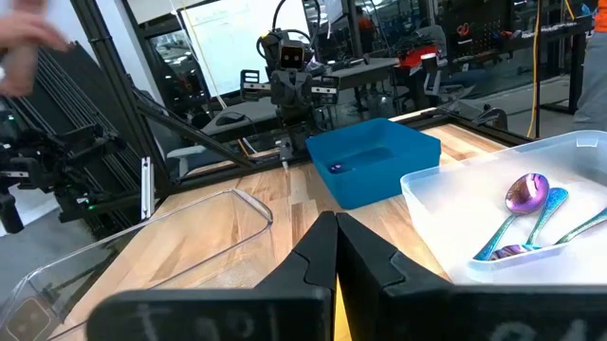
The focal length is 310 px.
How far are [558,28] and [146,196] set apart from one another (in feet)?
9.637

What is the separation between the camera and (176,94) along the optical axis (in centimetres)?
351.4

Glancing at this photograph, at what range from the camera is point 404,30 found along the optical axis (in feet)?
10.870

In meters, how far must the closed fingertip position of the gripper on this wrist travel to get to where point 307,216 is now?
0.398

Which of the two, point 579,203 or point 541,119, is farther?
point 541,119

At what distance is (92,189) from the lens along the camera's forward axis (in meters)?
0.803

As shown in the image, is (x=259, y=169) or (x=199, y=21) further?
(x=199, y=21)

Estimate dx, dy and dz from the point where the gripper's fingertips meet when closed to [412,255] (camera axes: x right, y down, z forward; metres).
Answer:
(0.109, 0.080, 0.248)

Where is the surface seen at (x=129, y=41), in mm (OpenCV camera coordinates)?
(-1879, -1352, 3184)

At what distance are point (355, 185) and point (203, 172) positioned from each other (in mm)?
491

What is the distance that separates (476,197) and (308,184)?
309 mm

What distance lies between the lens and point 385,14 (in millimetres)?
3280

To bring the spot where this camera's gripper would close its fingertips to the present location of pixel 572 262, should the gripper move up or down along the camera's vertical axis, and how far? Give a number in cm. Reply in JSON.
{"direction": "down", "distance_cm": 6.2}

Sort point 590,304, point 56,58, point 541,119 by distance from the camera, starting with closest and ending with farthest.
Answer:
point 590,304 < point 56,58 < point 541,119

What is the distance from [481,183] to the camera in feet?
1.337

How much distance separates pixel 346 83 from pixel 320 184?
62.7cm

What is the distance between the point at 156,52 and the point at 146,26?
0.284 metres

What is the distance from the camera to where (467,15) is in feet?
6.881

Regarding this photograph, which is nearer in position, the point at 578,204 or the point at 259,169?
the point at 578,204

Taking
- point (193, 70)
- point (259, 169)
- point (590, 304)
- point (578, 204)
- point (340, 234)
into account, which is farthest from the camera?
point (193, 70)

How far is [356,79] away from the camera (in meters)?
1.117

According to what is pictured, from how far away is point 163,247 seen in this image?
51.9cm

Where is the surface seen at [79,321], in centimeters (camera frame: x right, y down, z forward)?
(-29.3, 19.3, 38.8)

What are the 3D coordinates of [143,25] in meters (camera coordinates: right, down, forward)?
(-1.809, -1.590, 3.328)

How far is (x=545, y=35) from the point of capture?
7.461 ft

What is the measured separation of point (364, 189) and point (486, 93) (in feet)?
13.121

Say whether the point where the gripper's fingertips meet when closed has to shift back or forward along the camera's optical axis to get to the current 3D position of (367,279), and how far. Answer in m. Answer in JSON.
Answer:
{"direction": "back", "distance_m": 0.043}
